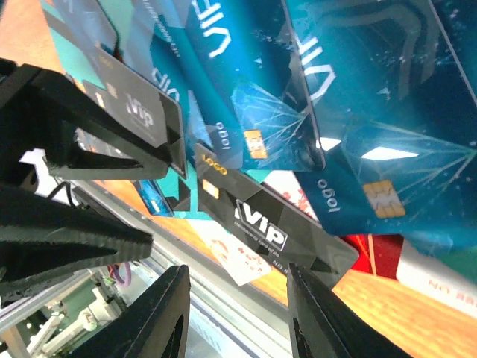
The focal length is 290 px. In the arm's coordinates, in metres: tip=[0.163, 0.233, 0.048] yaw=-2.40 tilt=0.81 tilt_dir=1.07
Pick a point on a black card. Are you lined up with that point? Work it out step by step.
Black card: pixel (280, 233)
Spot straight below the gripper: (305, 220)
Gap right in the picture ≈ -0.011 m
Gap up in the picture ≈ -0.017 m
Picture right, in the arm's axes = (cos(yaw), sin(yaw)) = (cos(-2.40), sin(-2.40)) = (-0.737, -0.675)
Picture up, in the arm's axes = (-sin(yaw), cos(yaw)) = (0.675, -0.737)
Move = gap right × picture right + gap up × picture up = -0.011 × (-0.737, -0.675) + (-0.017) × (0.675, -0.737) = (-0.003, 0.020) m
Target = tip + move = (0.163, 0.233) + (-0.003, 0.020) = (0.160, 0.253) m
Length of the move = √((-0.003)² + 0.020²) = 0.02022 m
Lined up (within 0.02 m)? 0.02022 ≥ 0.02, so no
